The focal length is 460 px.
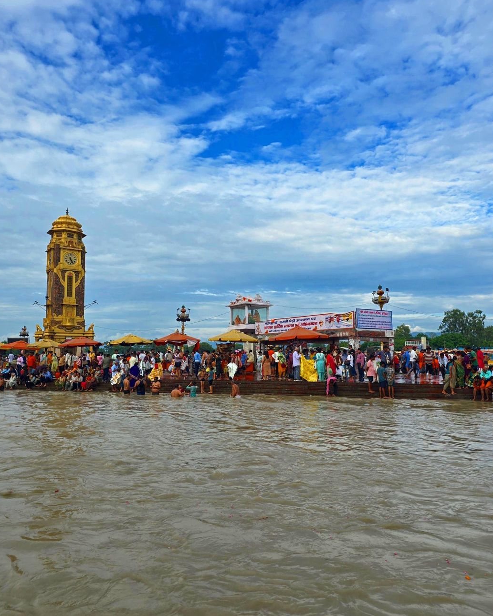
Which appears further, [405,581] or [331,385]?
[331,385]

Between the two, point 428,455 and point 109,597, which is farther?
point 428,455

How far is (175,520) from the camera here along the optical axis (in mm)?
4805

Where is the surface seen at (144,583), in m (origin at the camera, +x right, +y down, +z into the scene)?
(-0.78, 2.13, 3.57)

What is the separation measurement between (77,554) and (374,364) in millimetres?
15207

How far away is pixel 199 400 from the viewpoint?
17087 mm

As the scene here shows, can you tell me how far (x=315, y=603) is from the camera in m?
3.31

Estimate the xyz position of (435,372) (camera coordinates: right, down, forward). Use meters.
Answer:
(9.99, 3.44, 24.48)

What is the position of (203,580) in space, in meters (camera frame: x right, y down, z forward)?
(-0.34, 2.14, 3.63)

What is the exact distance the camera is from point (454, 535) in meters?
4.41

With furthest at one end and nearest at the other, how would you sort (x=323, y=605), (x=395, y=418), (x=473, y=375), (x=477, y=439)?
1. (x=473, y=375)
2. (x=395, y=418)
3. (x=477, y=439)
4. (x=323, y=605)

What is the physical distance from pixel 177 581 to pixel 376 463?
170 inches

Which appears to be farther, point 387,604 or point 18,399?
point 18,399

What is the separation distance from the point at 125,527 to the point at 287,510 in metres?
1.73

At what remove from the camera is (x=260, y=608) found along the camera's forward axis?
3.25m

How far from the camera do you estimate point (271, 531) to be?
454 centimetres

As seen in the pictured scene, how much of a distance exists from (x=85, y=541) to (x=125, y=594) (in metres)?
1.06

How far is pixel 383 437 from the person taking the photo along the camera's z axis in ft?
30.5

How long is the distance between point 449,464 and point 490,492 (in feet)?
4.68

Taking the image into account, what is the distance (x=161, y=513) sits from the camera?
497 centimetres

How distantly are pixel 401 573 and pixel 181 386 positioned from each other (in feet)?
53.8

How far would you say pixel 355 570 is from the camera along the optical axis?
149 inches

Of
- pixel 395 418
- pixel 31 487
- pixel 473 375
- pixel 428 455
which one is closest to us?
pixel 31 487
